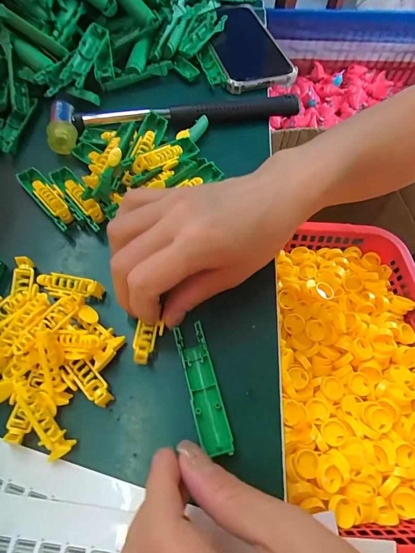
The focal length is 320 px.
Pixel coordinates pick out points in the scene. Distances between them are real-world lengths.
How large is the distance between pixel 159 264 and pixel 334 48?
1301 millimetres

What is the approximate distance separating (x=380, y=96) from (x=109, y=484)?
1303 millimetres

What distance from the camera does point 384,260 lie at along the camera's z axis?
351 millimetres

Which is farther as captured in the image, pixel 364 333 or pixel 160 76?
pixel 160 76

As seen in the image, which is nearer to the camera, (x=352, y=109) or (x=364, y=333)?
(x=364, y=333)

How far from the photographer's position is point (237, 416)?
0.196 meters

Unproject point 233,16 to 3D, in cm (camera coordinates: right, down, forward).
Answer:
(3.1, -30.8, 38.1)

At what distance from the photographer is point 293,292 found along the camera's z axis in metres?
0.322

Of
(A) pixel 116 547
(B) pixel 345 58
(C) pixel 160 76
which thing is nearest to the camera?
(A) pixel 116 547

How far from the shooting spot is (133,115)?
300mm

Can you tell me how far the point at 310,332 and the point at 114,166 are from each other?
22.7cm

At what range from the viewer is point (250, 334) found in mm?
223

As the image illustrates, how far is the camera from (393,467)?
0.246 metres

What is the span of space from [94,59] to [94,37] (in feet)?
0.092

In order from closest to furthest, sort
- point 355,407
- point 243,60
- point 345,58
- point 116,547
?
point 116,547, point 355,407, point 243,60, point 345,58

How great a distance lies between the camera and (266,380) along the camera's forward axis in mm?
214

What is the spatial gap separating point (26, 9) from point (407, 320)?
489 millimetres

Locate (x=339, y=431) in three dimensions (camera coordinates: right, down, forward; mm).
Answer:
(106, 125, 259)

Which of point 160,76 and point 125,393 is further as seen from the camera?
point 160,76

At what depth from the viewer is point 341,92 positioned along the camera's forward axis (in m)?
1.067

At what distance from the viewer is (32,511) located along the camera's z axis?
17.1 cm

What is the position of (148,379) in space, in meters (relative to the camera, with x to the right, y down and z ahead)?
(-0.038, 0.066, 0.206)

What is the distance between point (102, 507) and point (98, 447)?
29 millimetres
